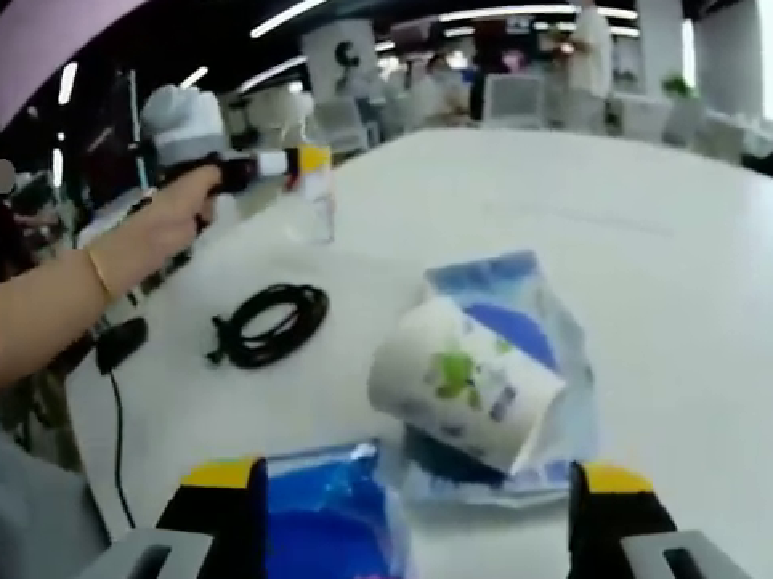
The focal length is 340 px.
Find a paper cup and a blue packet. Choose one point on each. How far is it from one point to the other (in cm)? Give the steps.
Paper cup: pixel (448, 376), depth ≈ 14.9 cm
Blue packet: pixel (337, 563), depth ≈ 13.1 cm
Difference in the image plane ≈ 10.8 cm
Depth difference = 14.9 - 13.1 = 1.8 cm
Total distance = √(difference in the image plane² + depth difference²) = √(10.8² + 1.8²) = 10.9 cm
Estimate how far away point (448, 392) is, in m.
0.147
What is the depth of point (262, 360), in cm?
27.0
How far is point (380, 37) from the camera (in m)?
3.829
